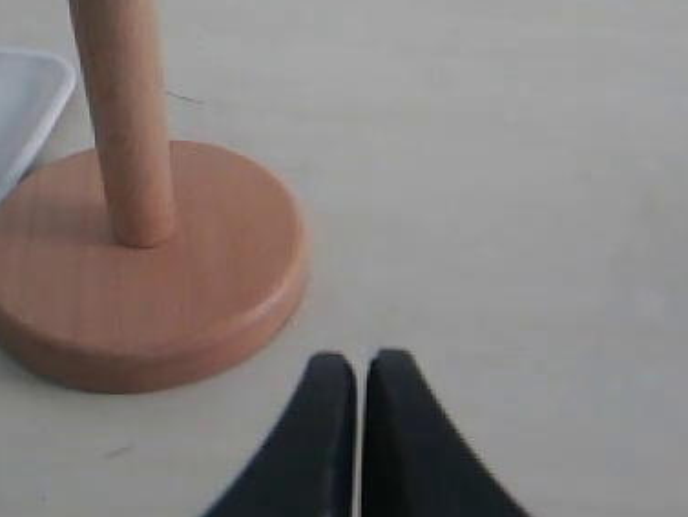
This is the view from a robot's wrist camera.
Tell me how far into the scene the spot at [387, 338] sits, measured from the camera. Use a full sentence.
The distance from the camera to the spot at [387, 338] is 35.0 centimetres.
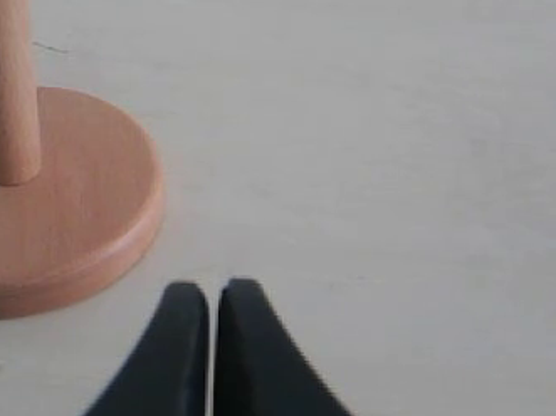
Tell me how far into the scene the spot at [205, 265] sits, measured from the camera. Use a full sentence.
The distance from the camera to the spot at [205, 265] is 35.0 centimetres.
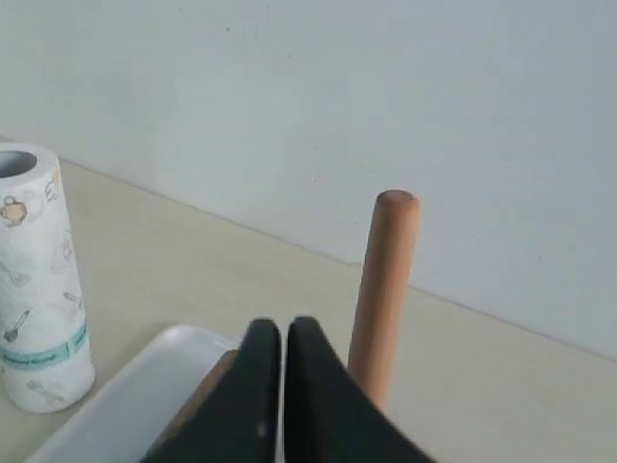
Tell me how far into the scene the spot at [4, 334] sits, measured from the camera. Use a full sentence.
The distance from the camera to the spot at [4, 334] is 50.0 centimetres.
